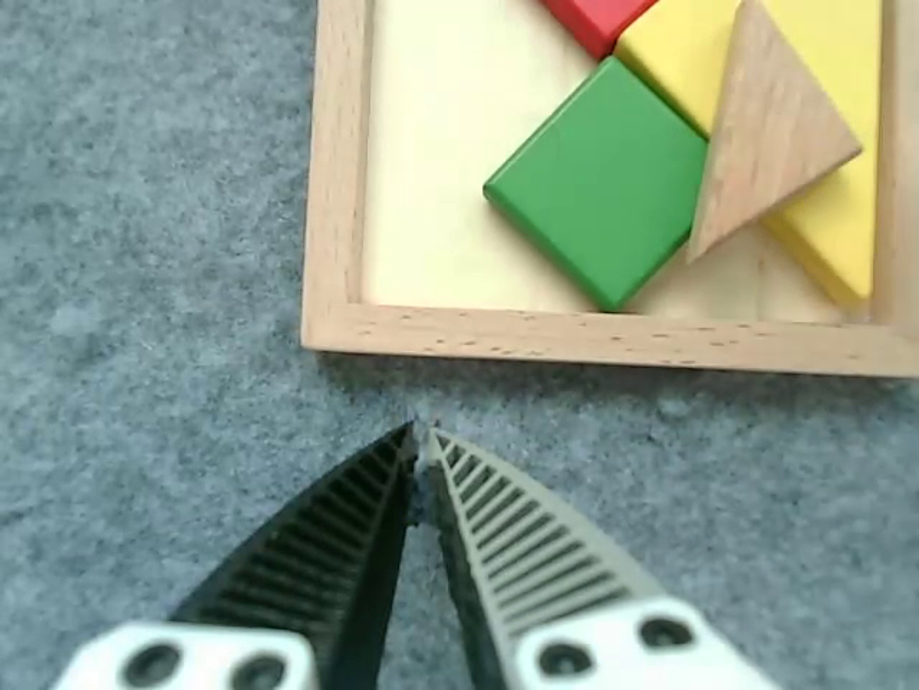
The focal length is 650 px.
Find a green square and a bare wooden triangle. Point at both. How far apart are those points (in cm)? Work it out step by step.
Green square: pixel (602, 180), depth ≈ 11.9 cm
Bare wooden triangle: pixel (770, 130), depth ≈ 10.9 cm
Offset in the image plane ≈ 2.7 cm
Depth offset = 11.9 − 10.9 = 1.0 cm
Straight-line distance = √(offset in the image plane² + depth offset²) = √(2.7² + 1.0²) = 2.9 cm
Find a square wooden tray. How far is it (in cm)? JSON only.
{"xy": [575, 339], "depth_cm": 12.2}
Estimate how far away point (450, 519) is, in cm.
10.5
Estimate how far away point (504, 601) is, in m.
0.08
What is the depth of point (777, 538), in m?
0.12
